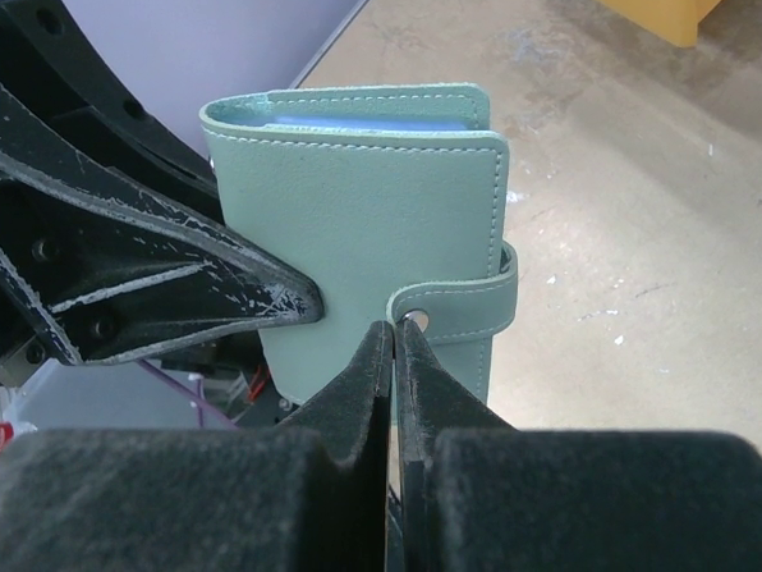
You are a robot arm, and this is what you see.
sideways offset the grey-green bifold card holder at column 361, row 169 vs gripper
Measure in meters. Answer in a sentence.
Seen from the wrist camera, the grey-green bifold card holder is offset from the fingertips by 0.008 metres left.
how far ahead of the gripper tips is the grey-green bifold card holder along its axis
Measure in meters. Answer in a sentence.
In the gripper's forward direction, the gap from the tips to the grey-green bifold card holder measures 0.026 metres.
